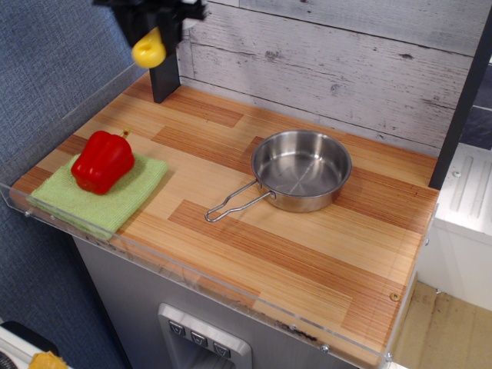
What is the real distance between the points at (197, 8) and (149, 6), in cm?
4.2
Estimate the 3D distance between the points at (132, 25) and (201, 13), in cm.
6.8
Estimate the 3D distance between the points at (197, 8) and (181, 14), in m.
0.016
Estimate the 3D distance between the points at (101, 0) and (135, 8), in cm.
3.1
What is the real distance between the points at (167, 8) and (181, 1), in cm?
1.7
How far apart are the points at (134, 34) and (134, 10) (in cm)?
2.3
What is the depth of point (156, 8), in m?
0.389
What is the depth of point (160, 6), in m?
0.384
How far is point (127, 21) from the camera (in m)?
0.398
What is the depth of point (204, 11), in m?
0.386
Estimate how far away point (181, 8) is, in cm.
38.3
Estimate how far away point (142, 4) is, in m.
0.389
